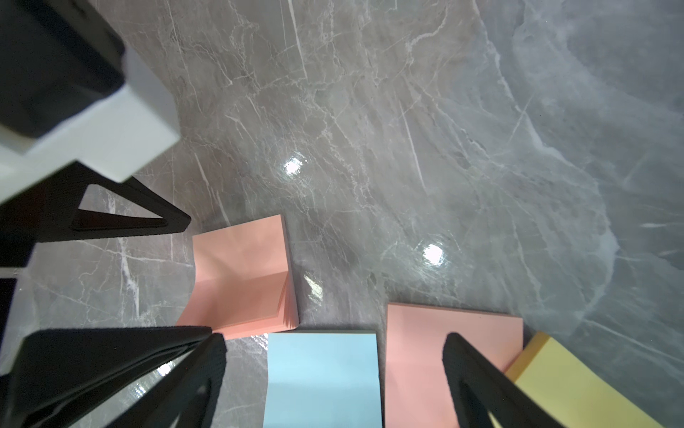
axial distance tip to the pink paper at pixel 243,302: 2 inches.
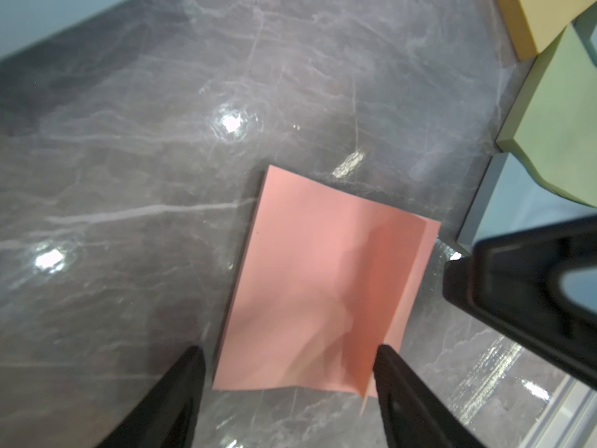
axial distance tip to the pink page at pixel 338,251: 1 inch.
